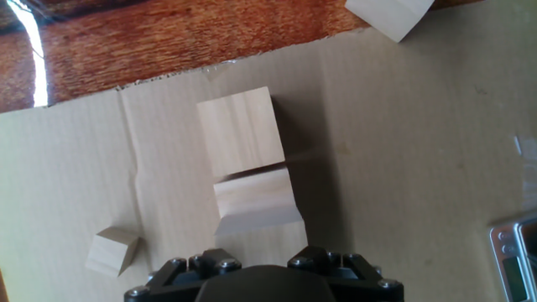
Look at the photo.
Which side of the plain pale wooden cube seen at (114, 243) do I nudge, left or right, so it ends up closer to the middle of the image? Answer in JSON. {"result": "left"}
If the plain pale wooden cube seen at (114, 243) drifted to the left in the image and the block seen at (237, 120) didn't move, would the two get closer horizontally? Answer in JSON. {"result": "no"}
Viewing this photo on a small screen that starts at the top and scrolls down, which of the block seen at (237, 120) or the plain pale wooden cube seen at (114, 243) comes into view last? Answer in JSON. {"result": "the plain pale wooden cube"}
